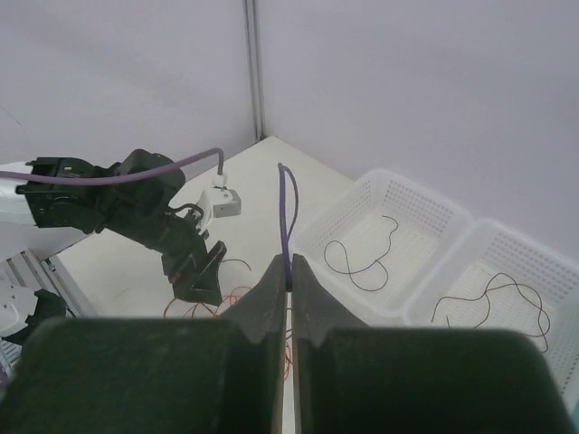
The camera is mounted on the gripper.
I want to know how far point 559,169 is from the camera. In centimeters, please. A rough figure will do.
61 centimeters

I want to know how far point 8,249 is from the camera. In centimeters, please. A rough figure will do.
80 centimeters

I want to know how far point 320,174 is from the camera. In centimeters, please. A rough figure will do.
102 centimeters

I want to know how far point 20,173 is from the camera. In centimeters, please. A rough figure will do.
39 centimeters

